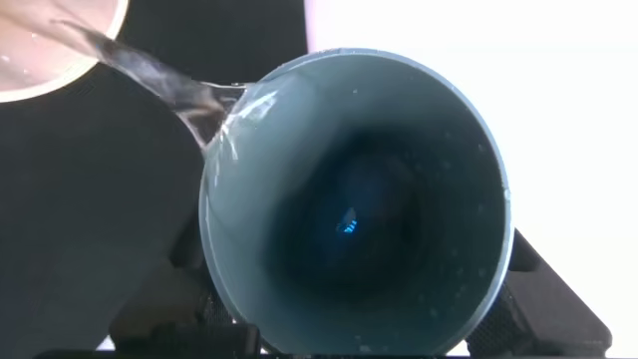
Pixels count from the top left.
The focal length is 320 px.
3D dist the surface at (176,183) to the surface at (55,288) ... 13.1 cm
depth to the surface at (236,33) ... 31.1 cm
estimated depth of the surface at (176,183) ... 33.2 cm
camera range to the surface at (55,288) ... 25.9 cm
camera range to the surface at (104,143) ... 24.3 cm
the surface at (236,33) to the surface at (104,143) dist ... 15.7 cm
